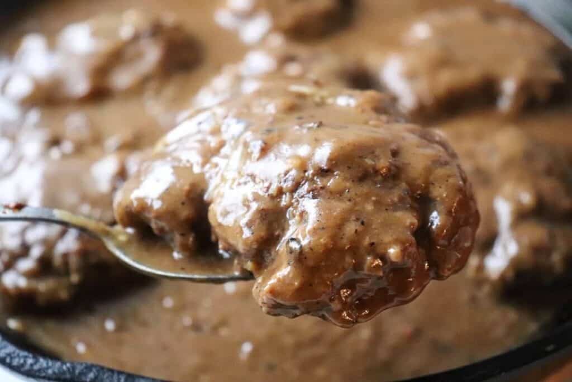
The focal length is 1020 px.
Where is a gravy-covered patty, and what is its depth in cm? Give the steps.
Pixel: (312, 197)
Opposite edges: (143, 166), (475, 229)
Size in pixels = √((475 − 143)² + (229 − 166)²) = 338 px
Real size ≈ 9.0 cm
Distance = focal length × real size ÷ size in pixels = 1020 × 9.0 ÷ 338 = 27.2 cm
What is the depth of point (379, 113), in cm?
29.6
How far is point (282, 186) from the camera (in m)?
0.268
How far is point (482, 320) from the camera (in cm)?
34.8
